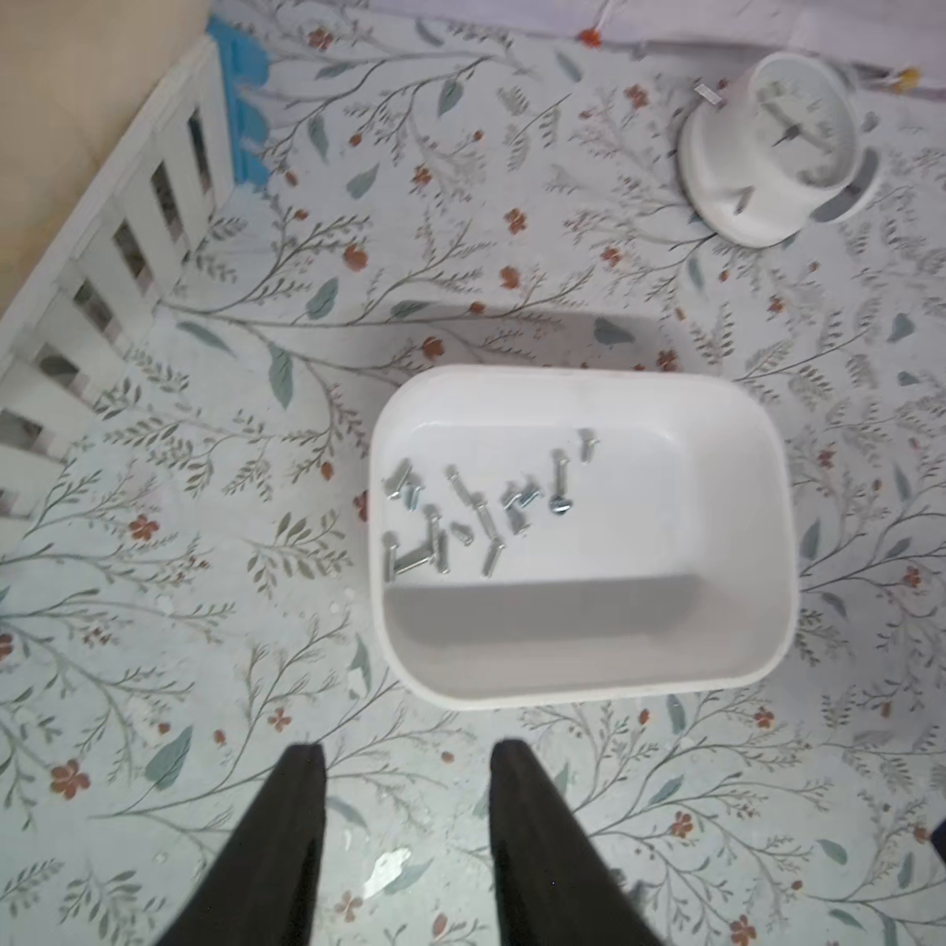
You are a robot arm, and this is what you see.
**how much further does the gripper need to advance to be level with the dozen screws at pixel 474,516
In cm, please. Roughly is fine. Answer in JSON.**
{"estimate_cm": 22}

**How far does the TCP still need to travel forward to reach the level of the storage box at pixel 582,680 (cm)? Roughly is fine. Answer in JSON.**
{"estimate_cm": 14}

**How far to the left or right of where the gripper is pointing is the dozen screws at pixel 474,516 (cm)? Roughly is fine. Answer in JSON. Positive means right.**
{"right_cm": 3}

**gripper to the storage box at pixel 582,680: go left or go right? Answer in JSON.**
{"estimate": "right"}

